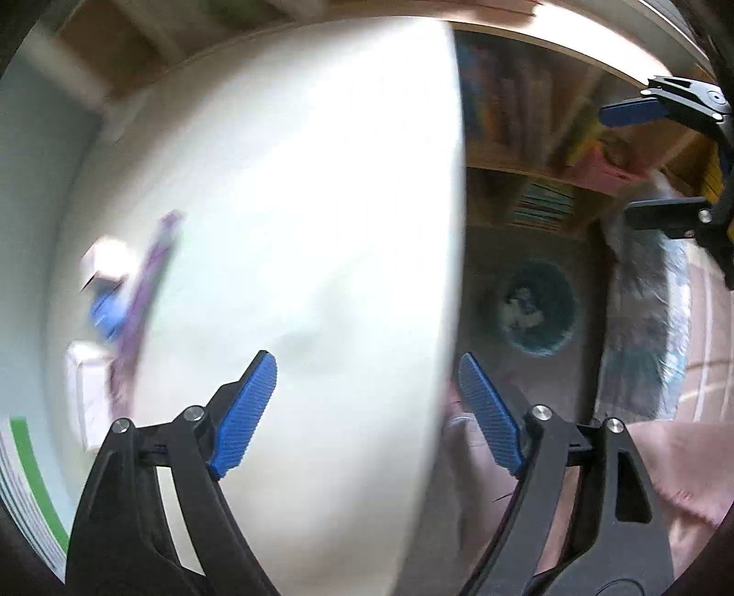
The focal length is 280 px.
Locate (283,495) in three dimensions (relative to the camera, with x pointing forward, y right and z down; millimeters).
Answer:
(163, -63, 156)

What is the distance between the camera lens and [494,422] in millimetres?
79

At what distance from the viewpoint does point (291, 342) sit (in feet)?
0.592

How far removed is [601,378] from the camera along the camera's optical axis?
2.109 ft

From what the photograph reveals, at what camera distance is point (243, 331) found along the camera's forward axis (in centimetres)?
18.7

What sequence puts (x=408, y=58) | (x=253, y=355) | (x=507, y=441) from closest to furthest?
(x=507, y=441)
(x=253, y=355)
(x=408, y=58)

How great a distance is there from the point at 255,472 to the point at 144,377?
0.142 metres

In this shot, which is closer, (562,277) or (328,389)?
(328,389)

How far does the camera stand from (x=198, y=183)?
0.218 m

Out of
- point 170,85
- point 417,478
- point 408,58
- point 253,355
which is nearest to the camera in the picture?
point 417,478

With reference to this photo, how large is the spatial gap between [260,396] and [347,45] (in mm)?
330

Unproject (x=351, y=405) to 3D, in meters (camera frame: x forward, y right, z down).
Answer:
(0.168, -0.010, 0.075)

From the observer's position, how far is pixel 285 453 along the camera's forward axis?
6.65 inches

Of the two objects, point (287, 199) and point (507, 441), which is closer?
point (507, 441)

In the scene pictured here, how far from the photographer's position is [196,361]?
0.190 metres

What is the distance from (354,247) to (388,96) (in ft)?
0.460

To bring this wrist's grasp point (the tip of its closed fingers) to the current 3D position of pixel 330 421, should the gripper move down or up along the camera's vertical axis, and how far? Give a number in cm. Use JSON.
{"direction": "down", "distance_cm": 5.2}

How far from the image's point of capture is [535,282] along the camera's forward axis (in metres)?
0.728

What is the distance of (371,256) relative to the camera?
18.2cm

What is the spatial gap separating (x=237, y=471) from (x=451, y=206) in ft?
0.840

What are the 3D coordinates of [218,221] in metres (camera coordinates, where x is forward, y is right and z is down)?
(0.206, -0.123, -0.055)

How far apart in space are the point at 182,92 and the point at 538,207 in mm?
904

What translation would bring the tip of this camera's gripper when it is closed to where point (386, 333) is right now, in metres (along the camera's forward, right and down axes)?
(0.042, 0.012, -0.007)

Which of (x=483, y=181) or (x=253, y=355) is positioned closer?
(x=253, y=355)

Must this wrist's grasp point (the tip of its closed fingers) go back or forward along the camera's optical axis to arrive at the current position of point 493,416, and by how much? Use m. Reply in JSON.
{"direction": "back", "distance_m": 0.050}

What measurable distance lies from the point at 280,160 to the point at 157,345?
0.196 m

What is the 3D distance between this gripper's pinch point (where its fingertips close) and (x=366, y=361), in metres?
0.043
